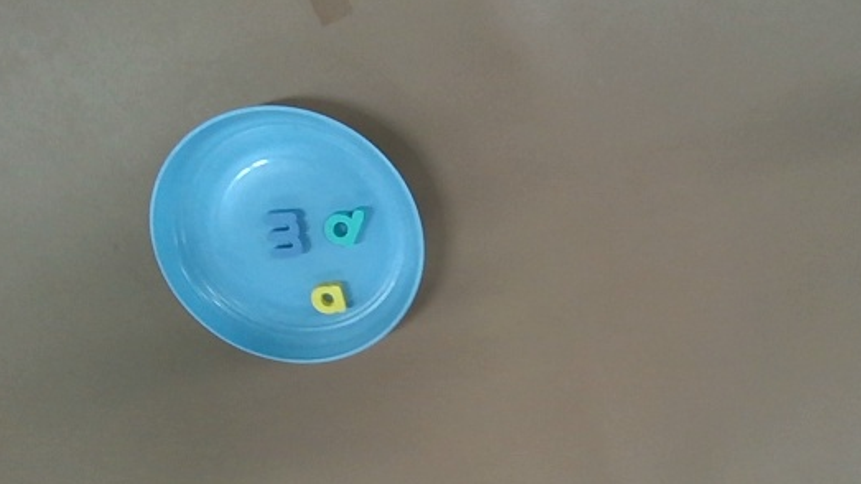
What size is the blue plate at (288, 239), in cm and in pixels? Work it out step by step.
Physical size ≈ 19.8 cm
Edge pixels: (187, 134), (386, 334)
Size in pixels = √((386 - 187)² + (334 - 134)²) = 282 px
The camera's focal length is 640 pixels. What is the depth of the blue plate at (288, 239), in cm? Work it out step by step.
Depth = focal length · physical size / size in pixels = 640 · 19.8 / 282 = 44.9 cm
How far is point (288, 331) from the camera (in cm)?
50.7
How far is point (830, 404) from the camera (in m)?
0.55
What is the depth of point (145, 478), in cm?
58.3
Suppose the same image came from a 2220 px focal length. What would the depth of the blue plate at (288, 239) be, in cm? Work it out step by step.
Depth = focal length · physical size / size in pixels = 2220 · 19.8 / 282 = 155.9 cm
